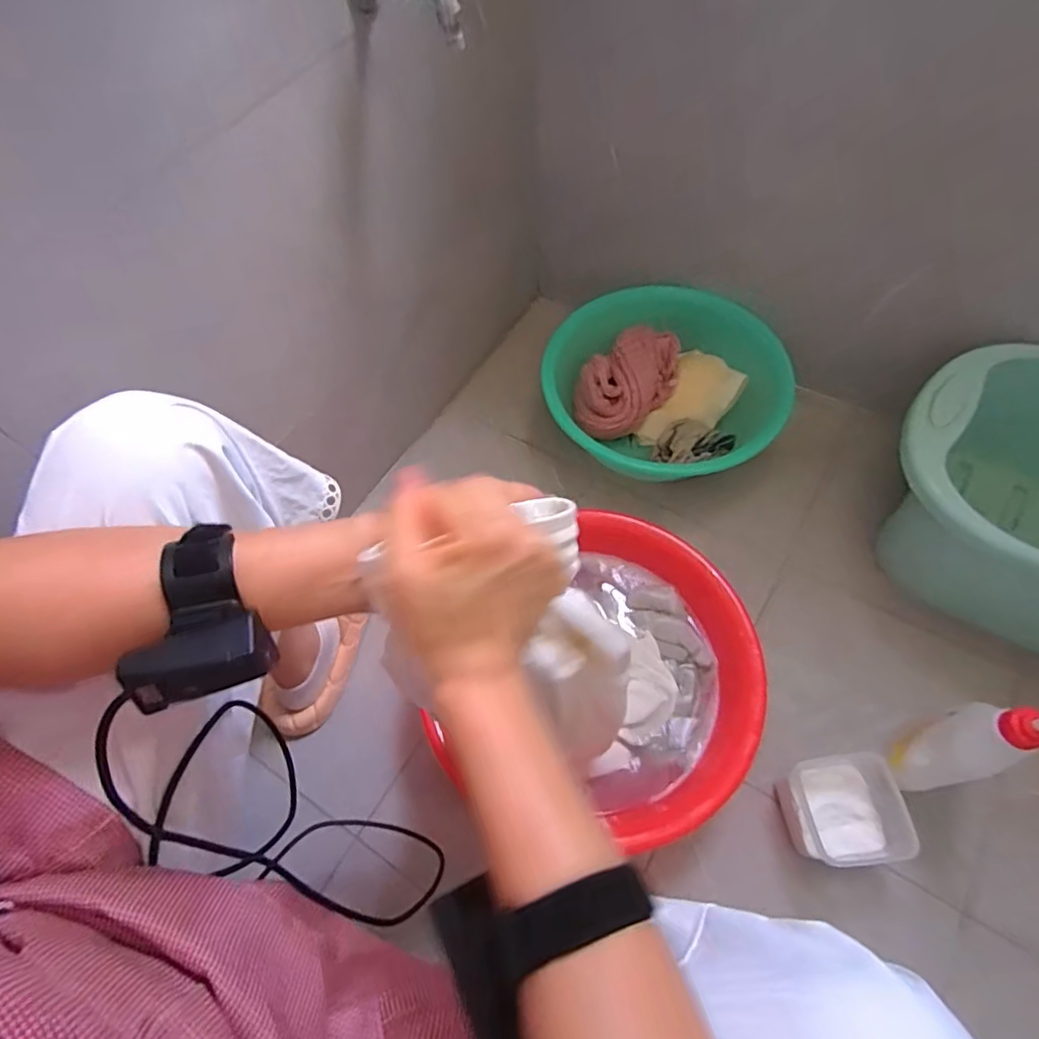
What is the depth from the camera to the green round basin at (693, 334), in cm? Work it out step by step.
Edges: (540, 384), (795, 384)
Physical size across the line of sight ≈ 39.7 cm
Apparent size = 795 - 540 = 255 px
Focal length ≈ 580 px
Distance = focal length × physical size / apparent size = 580 × 39.7 / 255 = 90.3 cm
